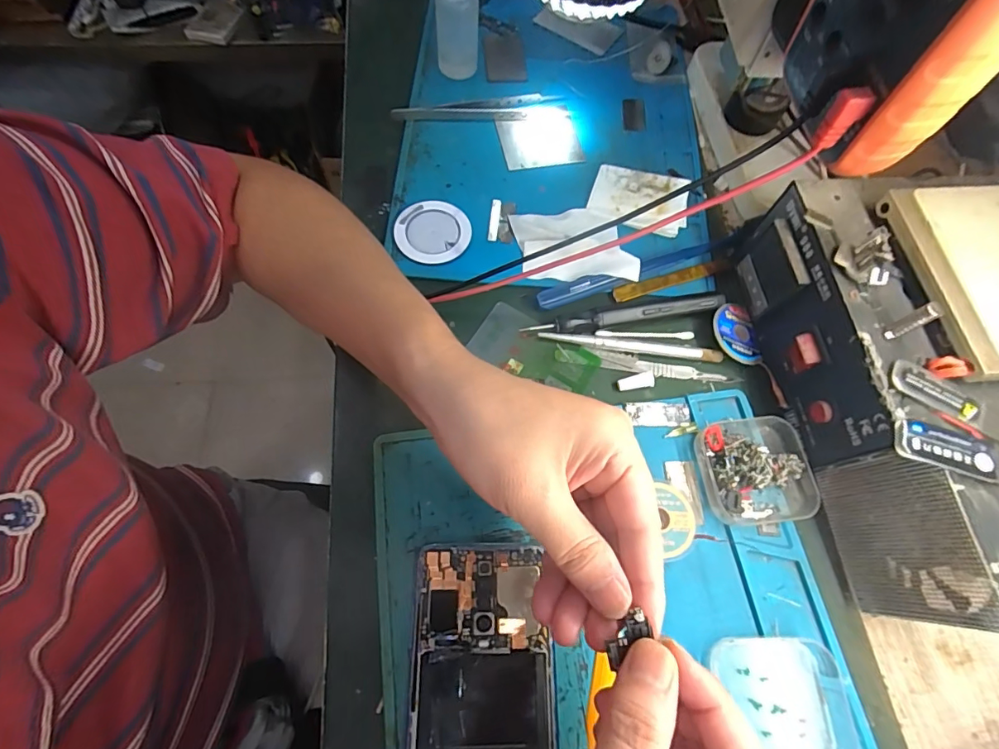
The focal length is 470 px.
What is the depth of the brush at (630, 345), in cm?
32.4
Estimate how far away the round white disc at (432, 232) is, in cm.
35.3
